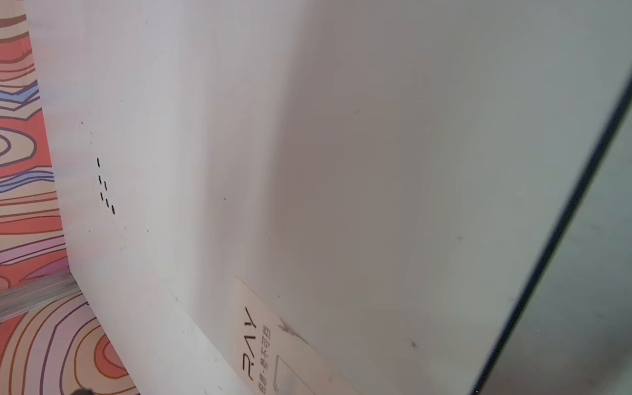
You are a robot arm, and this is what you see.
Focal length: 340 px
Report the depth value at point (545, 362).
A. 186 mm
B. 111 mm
B. 111 mm
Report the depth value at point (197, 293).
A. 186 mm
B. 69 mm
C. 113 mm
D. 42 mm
A. 186 mm
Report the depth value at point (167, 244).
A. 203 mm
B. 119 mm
A. 203 mm
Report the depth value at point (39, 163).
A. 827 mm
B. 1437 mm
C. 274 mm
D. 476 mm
D. 476 mm
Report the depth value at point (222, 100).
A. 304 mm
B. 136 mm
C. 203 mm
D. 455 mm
B. 136 mm
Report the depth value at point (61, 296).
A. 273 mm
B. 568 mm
B. 568 mm
